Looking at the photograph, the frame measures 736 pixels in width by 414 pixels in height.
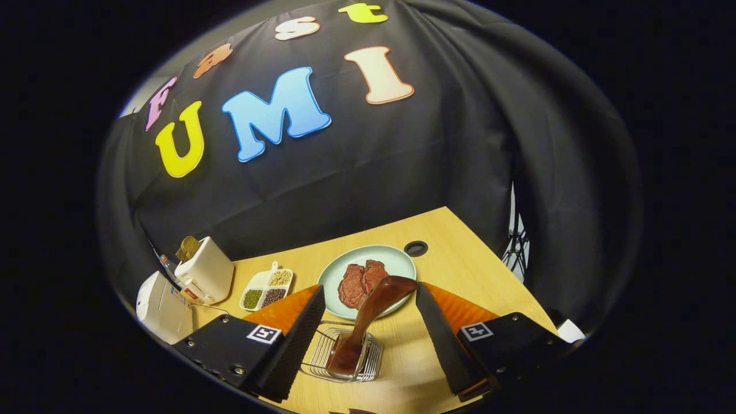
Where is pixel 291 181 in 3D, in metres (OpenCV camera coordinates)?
(-0.258, -0.115, 0.575)

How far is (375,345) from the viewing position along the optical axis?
0.196 metres

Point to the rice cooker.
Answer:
[161,308]

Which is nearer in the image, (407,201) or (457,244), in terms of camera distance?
(457,244)

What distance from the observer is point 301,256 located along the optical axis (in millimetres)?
500

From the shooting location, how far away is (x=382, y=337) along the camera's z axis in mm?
221

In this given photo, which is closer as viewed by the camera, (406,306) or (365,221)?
(406,306)

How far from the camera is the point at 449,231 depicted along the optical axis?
401 mm

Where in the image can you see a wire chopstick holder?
[374,360]

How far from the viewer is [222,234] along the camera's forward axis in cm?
58.0

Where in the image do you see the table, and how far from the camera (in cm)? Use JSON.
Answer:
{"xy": [460, 269], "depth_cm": 29.3}

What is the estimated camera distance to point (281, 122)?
1.629 ft

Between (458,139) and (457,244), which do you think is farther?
(458,139)

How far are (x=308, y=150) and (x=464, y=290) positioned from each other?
594 millimetres

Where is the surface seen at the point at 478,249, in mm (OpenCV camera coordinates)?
(222, 88, 318)

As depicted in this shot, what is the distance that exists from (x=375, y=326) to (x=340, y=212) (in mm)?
451

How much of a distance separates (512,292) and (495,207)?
1.465 ft

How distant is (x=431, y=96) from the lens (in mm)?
489

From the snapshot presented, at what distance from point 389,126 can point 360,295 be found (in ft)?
1.774

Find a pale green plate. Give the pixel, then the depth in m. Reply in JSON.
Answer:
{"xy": [397, 256], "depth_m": 0.359}

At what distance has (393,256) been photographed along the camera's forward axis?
367mm

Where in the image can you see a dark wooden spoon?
[370,313]

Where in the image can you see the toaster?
(204, 276)
